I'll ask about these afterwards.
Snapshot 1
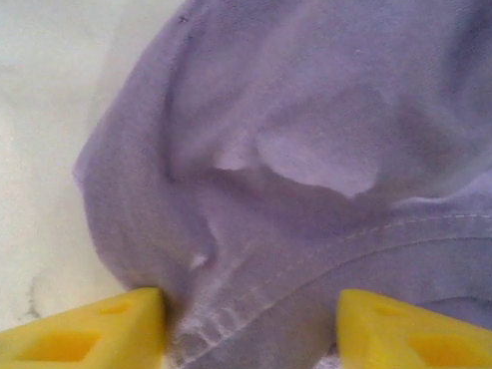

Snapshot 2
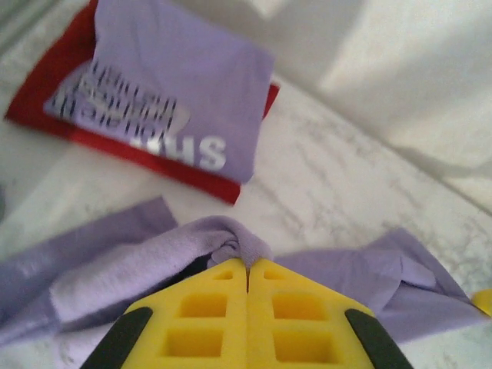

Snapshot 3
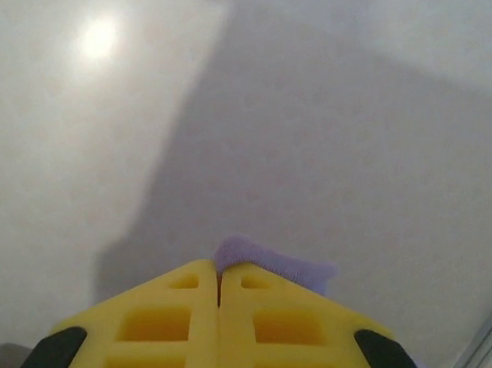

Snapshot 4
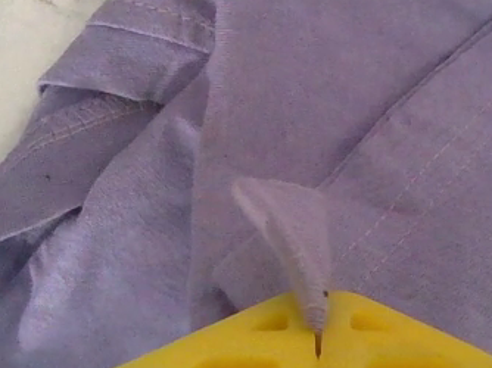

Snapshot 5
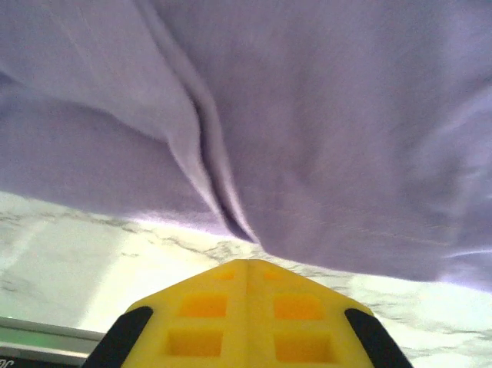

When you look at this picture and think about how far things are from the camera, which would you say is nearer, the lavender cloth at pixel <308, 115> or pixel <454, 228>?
The lavender cloth at pixel <308, 115> is nearer.
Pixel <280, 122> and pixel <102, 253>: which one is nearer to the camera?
Closer: pixel <280, 122>
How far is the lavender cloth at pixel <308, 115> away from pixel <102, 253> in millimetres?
Around 110 mm.
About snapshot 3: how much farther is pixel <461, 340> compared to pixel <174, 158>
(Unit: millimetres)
Pixel <461, 340> sits 379 mm further back.
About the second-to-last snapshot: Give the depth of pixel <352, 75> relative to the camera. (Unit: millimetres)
146 mm, roughly.
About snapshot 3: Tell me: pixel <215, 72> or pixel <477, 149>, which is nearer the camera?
Pixel <215, 72> is closest.
